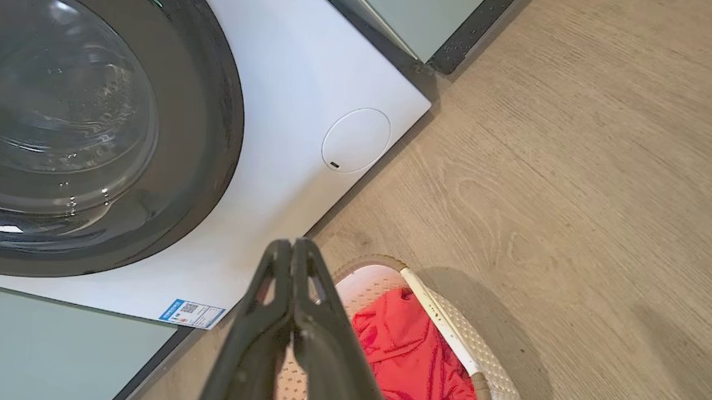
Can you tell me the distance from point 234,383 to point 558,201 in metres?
0.52

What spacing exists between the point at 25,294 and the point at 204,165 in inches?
15.20

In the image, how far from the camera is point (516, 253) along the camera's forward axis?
0.52 metres

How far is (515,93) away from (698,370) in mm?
369

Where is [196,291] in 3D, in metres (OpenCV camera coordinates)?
(-0.287, 0.165, 0.708)

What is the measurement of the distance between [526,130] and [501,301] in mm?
223

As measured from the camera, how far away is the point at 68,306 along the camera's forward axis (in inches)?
24.64

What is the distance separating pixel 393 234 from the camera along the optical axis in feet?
2.10

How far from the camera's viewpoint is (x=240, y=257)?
2.282 feet

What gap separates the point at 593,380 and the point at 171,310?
2.072 feet

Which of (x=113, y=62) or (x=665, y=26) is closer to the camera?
(x=113, y=62)

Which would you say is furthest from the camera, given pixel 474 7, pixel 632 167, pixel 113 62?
pixel 474 7

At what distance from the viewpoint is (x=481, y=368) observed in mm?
348

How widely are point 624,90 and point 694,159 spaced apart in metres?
0.11

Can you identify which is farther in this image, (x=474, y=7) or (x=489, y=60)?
(x=489, y=60)

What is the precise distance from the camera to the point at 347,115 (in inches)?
23.17

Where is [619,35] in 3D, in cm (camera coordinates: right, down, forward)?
(31.8, -20.2, 53.9)

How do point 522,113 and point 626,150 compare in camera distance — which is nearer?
point 626,150

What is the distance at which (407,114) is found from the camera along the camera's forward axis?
63.9 cm

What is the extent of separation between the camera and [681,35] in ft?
1.62

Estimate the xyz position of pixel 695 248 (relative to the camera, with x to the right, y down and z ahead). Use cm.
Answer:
(30.9, 4.4, 42.1)

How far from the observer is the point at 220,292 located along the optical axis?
73.8 cm

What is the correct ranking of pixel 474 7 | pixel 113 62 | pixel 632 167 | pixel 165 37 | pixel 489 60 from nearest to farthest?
pixel 165 37 < pixel 113 62 < pixel 632 167 < pixel 474 7 < pixel 489 60
